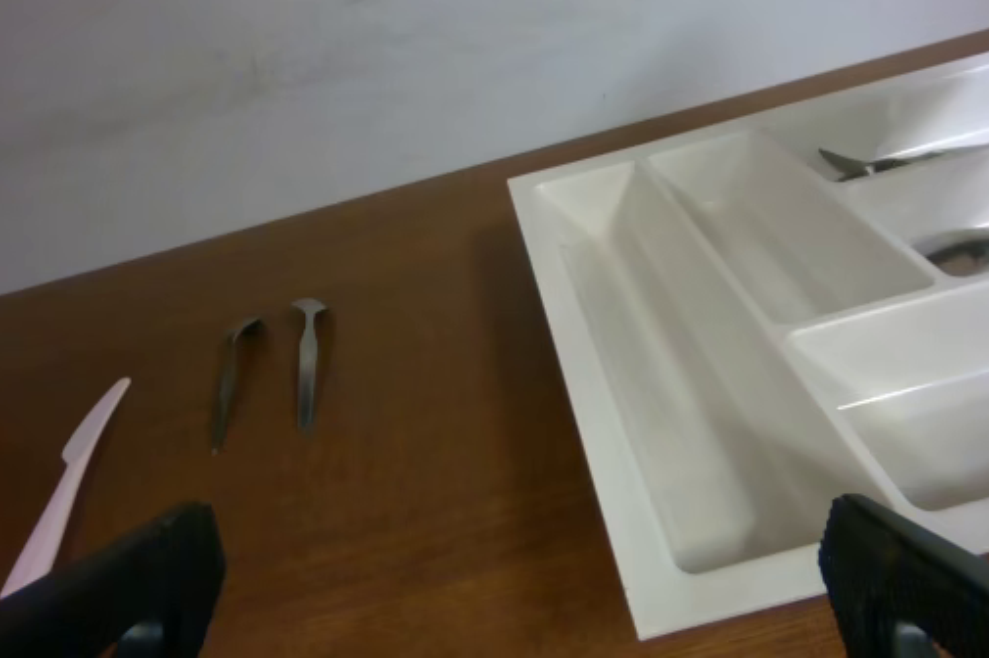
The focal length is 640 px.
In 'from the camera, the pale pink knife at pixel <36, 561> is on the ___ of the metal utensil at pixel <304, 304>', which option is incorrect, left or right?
Right.

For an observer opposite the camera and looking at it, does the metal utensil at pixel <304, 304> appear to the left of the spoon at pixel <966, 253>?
No.

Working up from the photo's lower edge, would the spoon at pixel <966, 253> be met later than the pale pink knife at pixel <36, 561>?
Yes.

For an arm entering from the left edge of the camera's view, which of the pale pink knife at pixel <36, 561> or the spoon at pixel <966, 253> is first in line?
The pale pink knife.

